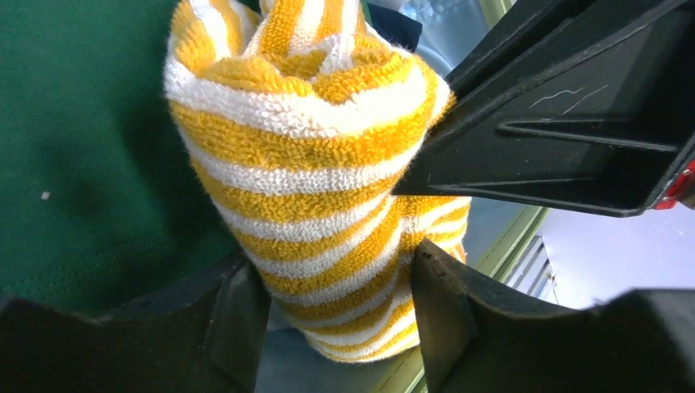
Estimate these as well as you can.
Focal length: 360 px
[INFO] the spot at [264, 211] range from camera: 8 cm
[INFO] the spot at [491, 318] range from camera: 6 cm
[INFO] the spot at [658, 82] range from camera: 9 cm
[INFO] the spot at [261, 38] range from camera: 10 cm
[INFO] the spot at [354, 256] range from camera: 10 cm
[INFO] the spot at [679, 255] range from camera: 47 cm
[INFO] real distance the spot at [491, 318] to the spot at [679, 255]: 59 cm
